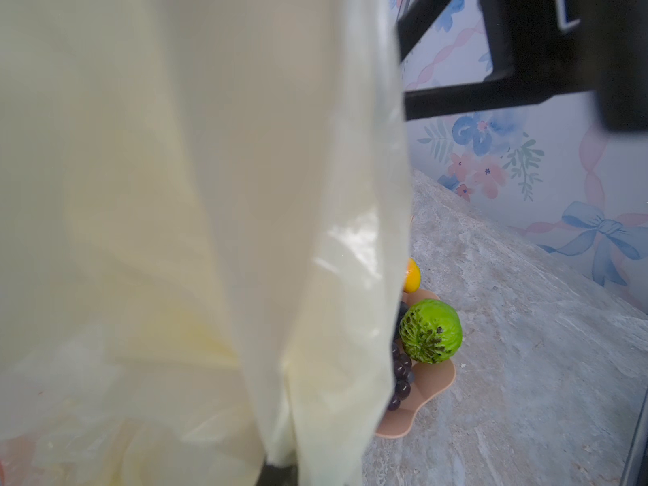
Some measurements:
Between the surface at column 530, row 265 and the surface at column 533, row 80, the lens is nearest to the surface at column 533, row 80.
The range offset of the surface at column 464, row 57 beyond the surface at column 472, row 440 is 0.32 metres.
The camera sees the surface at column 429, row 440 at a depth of 0.33 metres.
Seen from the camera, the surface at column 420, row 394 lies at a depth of 0.32 metres.
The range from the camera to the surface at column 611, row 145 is 0.54 metres.
